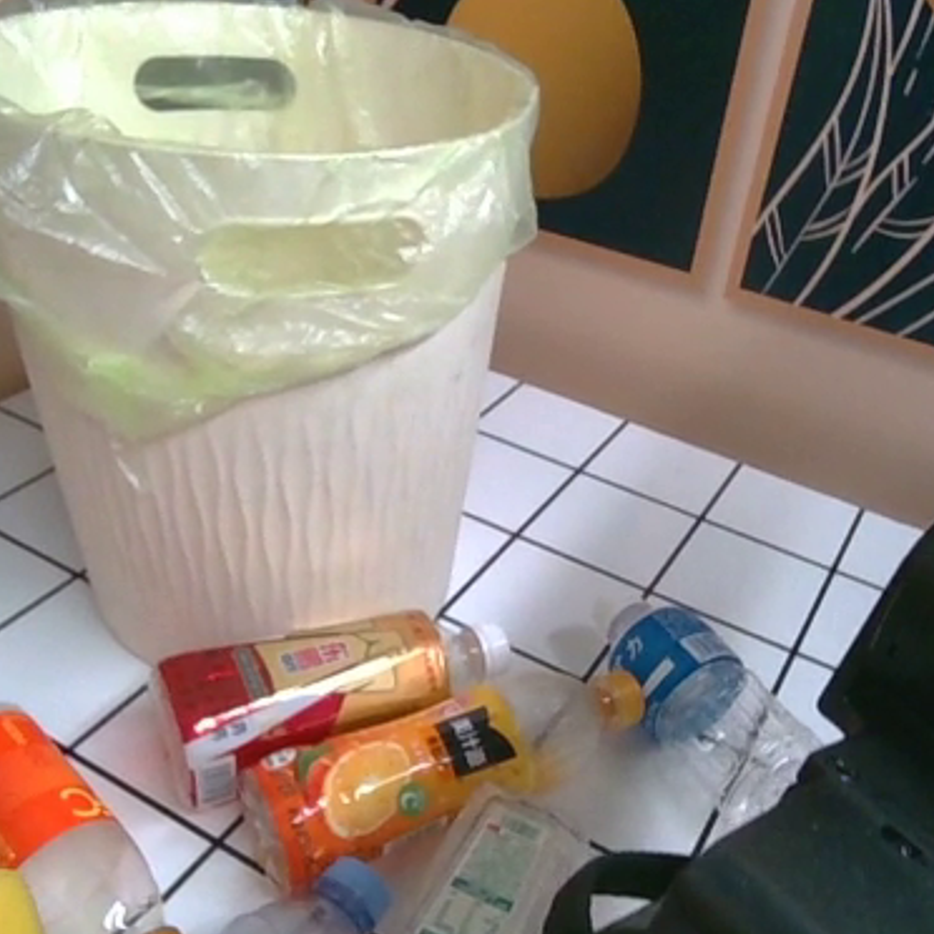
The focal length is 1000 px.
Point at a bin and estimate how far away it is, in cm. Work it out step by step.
Pixel: (269, 493)
Opposite edges: (17, 338), (519, 247)
Size in pixels = √((519 - 17)² + (338 - 247)²) = 510 px
Actual size ≈ 22.1 cm
Depth = focal length × actual size / size in pixels = 1000 × 22.1 / 510 = 43.3 cm
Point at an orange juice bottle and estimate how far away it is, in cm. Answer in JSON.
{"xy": [382, 782], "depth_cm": 44.5}
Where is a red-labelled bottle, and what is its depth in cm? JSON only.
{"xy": [307, 686], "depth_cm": 47.3}
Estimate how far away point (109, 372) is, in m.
0.404
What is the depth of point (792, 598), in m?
0.666
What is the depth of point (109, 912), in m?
0.404
